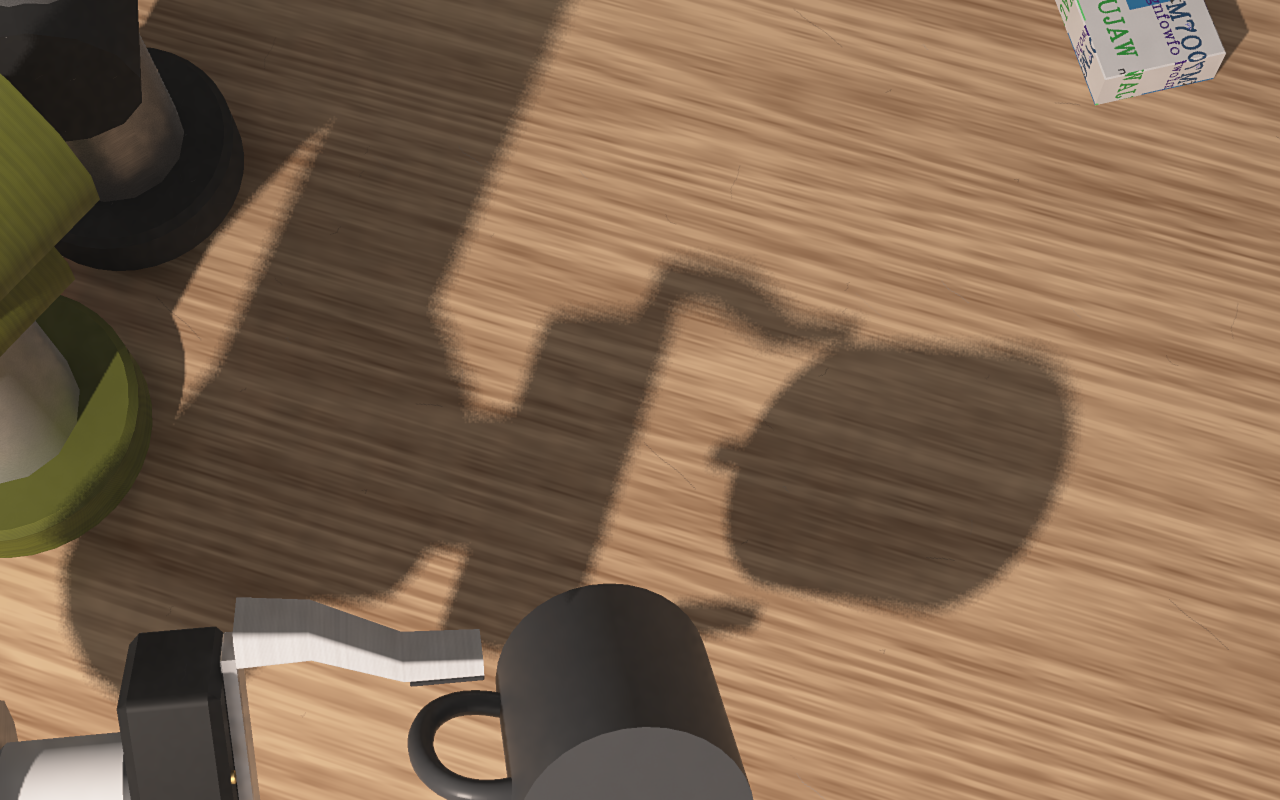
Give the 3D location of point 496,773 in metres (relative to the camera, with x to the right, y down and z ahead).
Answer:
(-0.069, 0.181, 0.910)

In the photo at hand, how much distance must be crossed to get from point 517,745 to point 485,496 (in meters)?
0.281

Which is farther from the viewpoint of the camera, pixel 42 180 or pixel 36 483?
pixel 36 483

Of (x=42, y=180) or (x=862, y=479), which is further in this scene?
(x=862, y=479)

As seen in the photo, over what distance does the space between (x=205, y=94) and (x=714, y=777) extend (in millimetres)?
522

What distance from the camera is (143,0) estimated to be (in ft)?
3.532

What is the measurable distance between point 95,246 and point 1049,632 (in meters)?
0.527

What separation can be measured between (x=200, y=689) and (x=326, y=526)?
29.7 centimetres

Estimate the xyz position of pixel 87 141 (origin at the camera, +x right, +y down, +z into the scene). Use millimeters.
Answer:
(-274, -128, 933)

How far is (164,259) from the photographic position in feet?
3.305

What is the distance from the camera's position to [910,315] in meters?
0.994

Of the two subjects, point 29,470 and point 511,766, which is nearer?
point 511,766

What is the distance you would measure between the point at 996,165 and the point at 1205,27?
0.135m

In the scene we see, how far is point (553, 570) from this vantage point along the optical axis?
0.947 m

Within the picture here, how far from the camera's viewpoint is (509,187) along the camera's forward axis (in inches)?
40.45

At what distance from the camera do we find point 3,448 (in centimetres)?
89.8

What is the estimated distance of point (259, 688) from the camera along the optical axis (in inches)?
36.54

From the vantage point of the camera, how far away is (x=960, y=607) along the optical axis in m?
0.936

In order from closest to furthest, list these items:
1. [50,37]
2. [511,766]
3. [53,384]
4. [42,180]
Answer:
[42,180] → [511,766] → [50,37] → [53,384]

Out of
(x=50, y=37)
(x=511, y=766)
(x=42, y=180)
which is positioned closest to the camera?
(x=42, y=180)

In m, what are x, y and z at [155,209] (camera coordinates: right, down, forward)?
(-0.254, -0.100, 0.987)

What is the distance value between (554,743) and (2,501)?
392 millimetres

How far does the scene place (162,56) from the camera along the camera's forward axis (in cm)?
102.2
